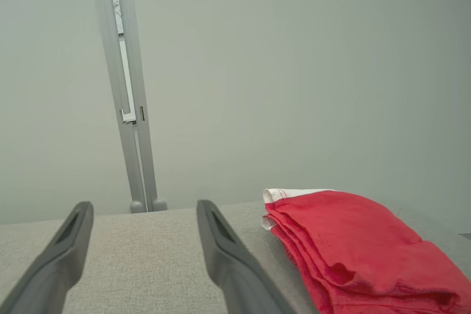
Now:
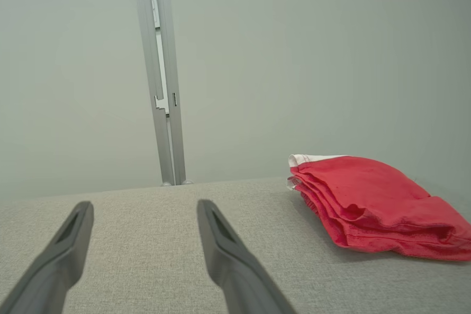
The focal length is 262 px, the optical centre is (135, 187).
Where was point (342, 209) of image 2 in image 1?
[327, 268]
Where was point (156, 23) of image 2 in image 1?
[119, 28]
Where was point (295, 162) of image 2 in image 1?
[270, 198]
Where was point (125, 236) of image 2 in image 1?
[71, 294]
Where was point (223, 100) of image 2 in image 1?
[194, 115]
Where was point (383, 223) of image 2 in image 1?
[376, 289]
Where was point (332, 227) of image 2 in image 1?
[315, 288]
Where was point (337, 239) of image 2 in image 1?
[321, 306]
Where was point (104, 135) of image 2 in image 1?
[66, 151]
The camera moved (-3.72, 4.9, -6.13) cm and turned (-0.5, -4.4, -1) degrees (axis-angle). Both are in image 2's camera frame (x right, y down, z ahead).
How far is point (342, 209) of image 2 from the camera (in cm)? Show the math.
In image 1: (327, 268)
Lens distortion: too large to triangulate
Depth ≈ 27.9 cm
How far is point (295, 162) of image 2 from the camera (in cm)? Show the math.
In image 1: (270, 198)
Lens distortion: small
Corrected for the turn = (270, 198) rotated by (0.5, 4.4, 1) degrees = (296, 199)
Disparity in y = 199 − 162 = 37 px
Pixels from centre = 199 − 187 = 12 px
Depth = (focal length × move down − pixels from centre × move ahead) ÷ disparity = (262 × 4.9 − 12 × (-6.13)) ÷ 37 = (1283.8 − (-73.56)) ÷ 37 = 1357.36 ÷ 37 = 36.7 cm
